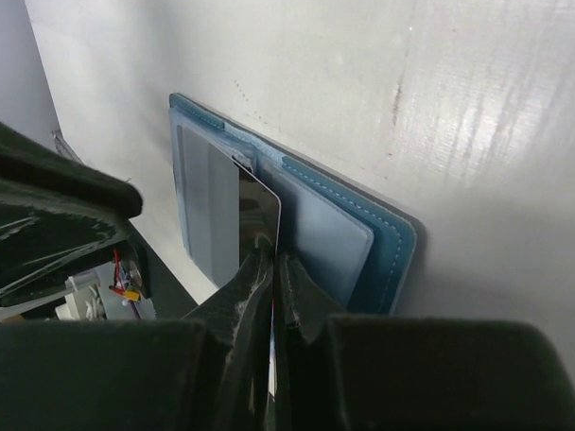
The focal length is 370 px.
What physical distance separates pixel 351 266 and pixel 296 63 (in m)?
0.070

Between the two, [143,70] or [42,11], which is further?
[42,11]

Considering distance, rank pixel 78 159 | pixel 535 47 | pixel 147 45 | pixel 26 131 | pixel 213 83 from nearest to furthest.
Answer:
1. pixel 535 47
2. pixel 213 83
3. pixel 147 45
4. pixel 78 159
5. pixel 26 131

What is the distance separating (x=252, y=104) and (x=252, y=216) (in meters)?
0.046

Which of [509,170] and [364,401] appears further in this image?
[509,170]

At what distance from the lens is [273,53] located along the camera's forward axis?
131 millimetres

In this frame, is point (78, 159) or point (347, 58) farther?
point (78, 159)

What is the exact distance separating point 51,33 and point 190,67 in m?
0.337

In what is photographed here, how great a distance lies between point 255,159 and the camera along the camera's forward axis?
15.1cm

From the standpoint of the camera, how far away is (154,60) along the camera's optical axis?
8.31 inches

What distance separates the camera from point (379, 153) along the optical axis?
4.28 inches

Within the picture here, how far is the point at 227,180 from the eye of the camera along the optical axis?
0.542 ft

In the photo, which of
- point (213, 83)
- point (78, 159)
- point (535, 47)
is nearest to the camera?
point (535, 47)

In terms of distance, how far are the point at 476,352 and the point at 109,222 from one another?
16.5cm

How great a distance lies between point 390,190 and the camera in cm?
11.0

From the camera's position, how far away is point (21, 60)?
0.539m

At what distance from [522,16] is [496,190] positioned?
3.6 centimetres

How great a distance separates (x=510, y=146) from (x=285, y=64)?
3.05 inches

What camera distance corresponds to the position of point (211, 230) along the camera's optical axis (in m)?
0.194

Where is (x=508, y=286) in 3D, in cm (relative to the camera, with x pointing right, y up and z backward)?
(5.4, -1.7, -9.1)

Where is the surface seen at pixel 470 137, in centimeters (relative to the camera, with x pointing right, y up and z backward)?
(4.3, 1.8, -8.7)

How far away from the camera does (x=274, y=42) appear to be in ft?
0.421

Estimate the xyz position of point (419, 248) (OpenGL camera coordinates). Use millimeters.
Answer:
(38, -9, -108)
